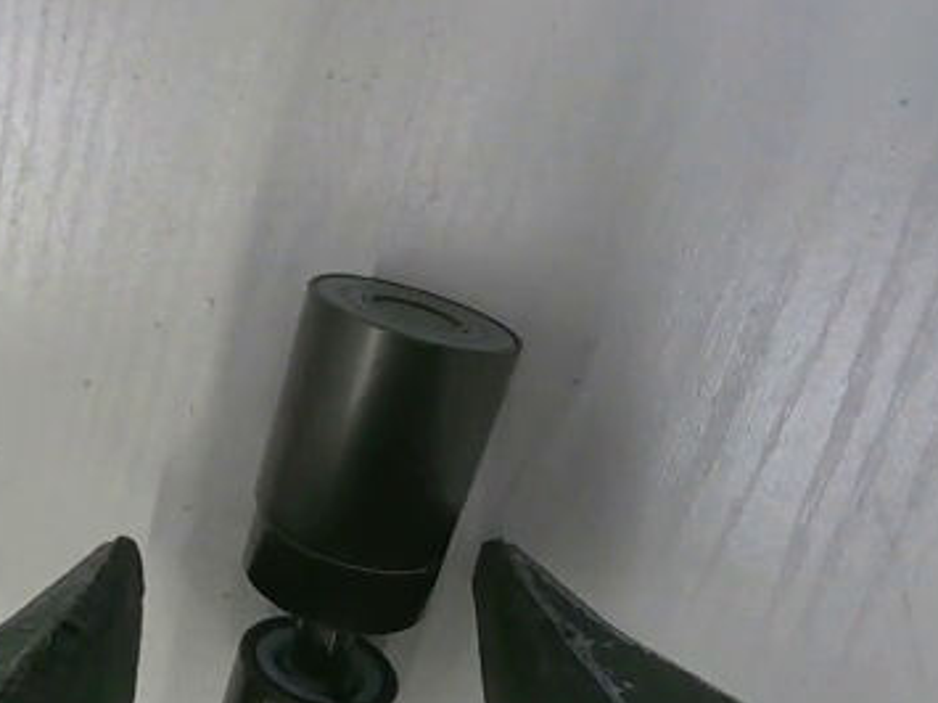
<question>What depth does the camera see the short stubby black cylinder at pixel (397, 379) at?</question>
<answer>12.0cm</answer>
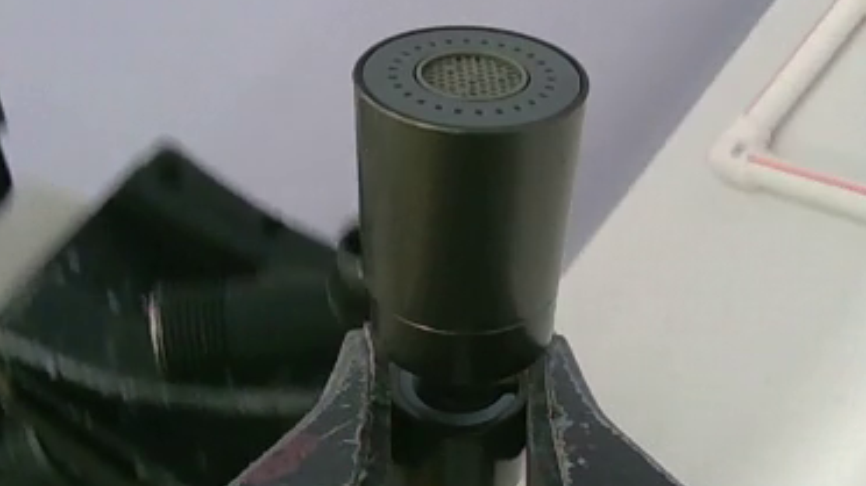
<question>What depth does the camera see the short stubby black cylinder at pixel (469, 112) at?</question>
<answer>10.3cm</answer>
